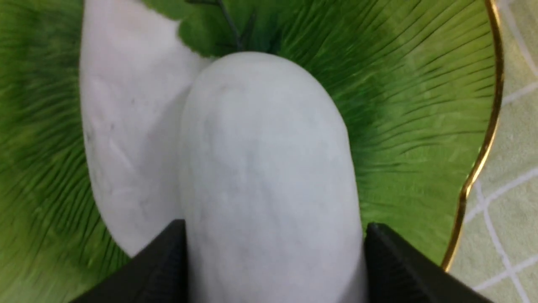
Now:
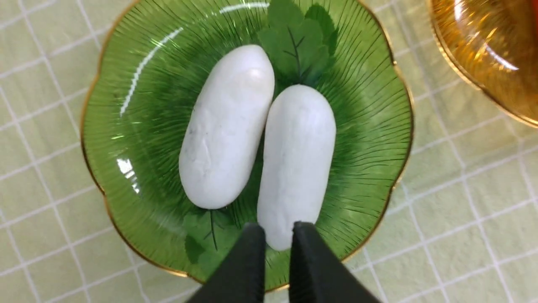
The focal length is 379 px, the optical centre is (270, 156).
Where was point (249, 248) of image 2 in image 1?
on the gripper
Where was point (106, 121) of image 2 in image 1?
out of view
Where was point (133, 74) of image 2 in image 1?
out of view
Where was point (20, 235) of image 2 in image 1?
out of view
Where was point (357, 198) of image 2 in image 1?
[392, 207]
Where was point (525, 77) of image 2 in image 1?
out of view
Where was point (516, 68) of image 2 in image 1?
out of view
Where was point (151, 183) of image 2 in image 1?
[29, 215]
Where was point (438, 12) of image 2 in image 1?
out of view
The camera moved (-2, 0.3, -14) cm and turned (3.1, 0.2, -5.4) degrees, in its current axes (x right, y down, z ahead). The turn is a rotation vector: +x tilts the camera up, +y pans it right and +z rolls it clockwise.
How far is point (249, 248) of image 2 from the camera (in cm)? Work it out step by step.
In image 1: it moves with the camera, so can't triangulate
Estimated depth ≈ 9.6 cm
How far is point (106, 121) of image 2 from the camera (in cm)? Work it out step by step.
In image 1: out of view, so can't triangulate
Estimated depth ≈ 29.7 cm
